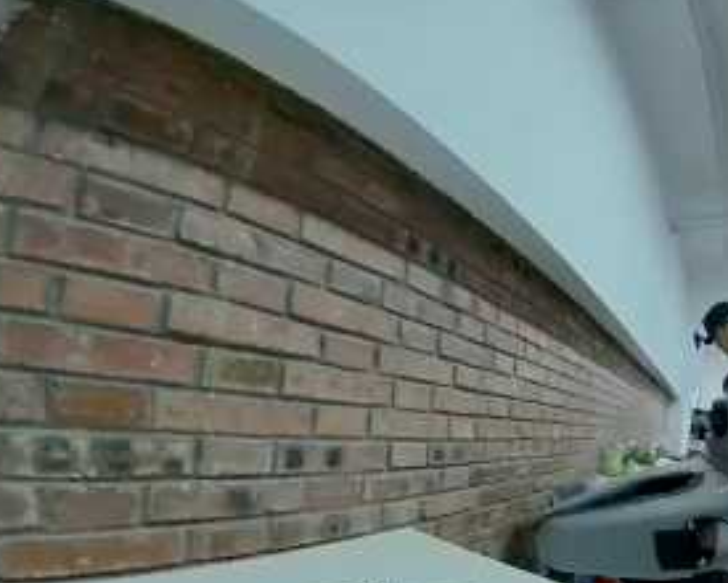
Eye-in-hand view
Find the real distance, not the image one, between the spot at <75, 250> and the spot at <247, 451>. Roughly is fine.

34 cm

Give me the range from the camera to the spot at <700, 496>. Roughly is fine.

12 cm

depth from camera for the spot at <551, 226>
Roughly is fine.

98 cm

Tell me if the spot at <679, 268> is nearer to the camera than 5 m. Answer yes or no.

yes

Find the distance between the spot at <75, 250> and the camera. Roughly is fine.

42 cm

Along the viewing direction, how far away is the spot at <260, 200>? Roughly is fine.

60 cm

